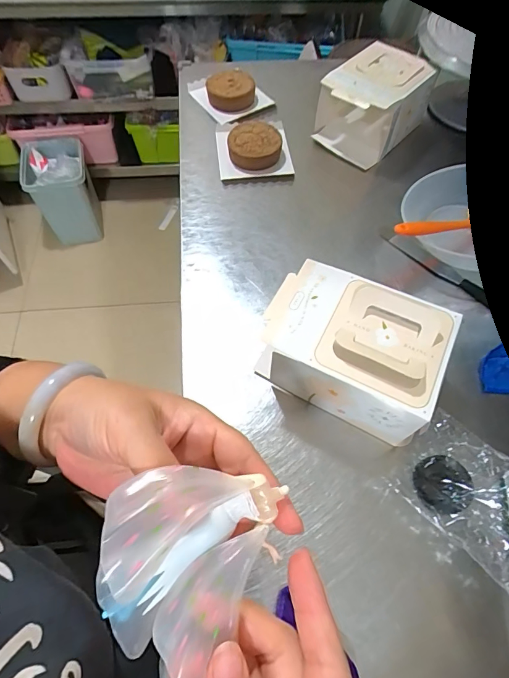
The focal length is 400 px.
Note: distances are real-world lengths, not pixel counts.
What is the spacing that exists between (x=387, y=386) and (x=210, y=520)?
274 millimetres

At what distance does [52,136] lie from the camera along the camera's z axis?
1617mm

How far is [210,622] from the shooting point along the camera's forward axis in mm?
161

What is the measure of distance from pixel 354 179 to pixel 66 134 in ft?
4.503

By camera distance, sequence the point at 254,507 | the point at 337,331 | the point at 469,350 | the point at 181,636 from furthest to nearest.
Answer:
the point at 469,350, the point at 337,331, the point at 254,507, the point at 181,636

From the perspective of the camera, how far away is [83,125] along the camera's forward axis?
5.198 feet

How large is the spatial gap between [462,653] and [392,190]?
2.401 ft

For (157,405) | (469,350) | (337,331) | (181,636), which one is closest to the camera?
(181,636)

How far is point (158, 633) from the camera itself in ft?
0.536

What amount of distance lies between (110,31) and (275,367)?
136.2cm

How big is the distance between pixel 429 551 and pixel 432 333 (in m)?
0.235

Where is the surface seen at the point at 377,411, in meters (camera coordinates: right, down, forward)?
(0.132, 0.078, 0.425)

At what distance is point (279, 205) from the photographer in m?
0.666

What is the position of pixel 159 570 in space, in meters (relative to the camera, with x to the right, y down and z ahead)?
(-0.040, 0.097, 0.166)

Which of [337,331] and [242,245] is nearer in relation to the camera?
[337,331]

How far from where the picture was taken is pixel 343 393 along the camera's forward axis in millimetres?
431

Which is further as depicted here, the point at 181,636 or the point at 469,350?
the point at 469,350

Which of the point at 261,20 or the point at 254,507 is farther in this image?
the point at 261,20

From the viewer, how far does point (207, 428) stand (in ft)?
0.702

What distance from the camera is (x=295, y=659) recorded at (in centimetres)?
16.7

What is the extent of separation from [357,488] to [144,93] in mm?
1540

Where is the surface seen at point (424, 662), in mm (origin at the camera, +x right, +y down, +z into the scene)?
(164, 314, 384)

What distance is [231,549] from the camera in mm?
176
